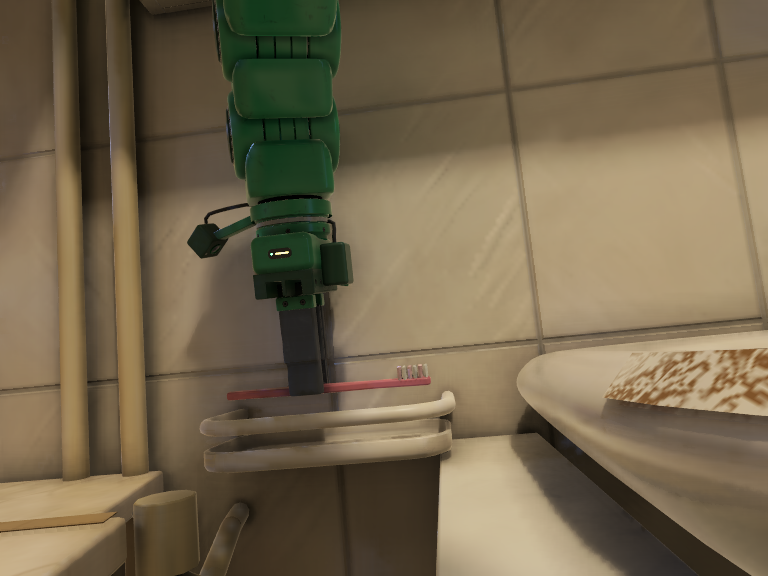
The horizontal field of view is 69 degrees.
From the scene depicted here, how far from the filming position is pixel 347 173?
56.2 centimetres

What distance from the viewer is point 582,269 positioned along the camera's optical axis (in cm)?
52.7

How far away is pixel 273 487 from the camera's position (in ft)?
1.756

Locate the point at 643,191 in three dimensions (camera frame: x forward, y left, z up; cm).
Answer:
(52.9, -24.6, 9.1)

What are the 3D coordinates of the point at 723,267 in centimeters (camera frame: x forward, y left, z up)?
(51.4, -31.2, 1.9)

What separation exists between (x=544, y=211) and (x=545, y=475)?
0.275 meters

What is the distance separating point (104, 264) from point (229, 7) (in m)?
0.314

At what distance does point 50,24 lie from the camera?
0.618 m

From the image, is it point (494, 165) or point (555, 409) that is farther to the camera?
point (494, 165)

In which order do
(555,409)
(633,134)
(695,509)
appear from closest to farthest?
1. (695,509)
2. (555,409)
3. (633,134)

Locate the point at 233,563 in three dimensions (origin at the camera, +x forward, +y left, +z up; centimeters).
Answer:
(53.1, 14.3, -26.2)

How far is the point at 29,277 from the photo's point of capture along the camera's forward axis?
0.587m

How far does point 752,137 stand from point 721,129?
2.8 centimetres

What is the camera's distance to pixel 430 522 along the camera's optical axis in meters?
0.517

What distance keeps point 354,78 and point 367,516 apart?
43.2cm

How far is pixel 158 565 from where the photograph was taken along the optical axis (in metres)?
0.350

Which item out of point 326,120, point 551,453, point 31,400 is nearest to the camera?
point 551,453

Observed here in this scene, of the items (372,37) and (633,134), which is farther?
(372,37)

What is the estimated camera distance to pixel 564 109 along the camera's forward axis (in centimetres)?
54.6

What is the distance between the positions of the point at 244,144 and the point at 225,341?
207 millimetres

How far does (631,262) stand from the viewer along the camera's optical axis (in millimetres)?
523

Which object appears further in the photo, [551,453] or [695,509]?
[551,453]

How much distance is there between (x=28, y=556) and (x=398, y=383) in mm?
277
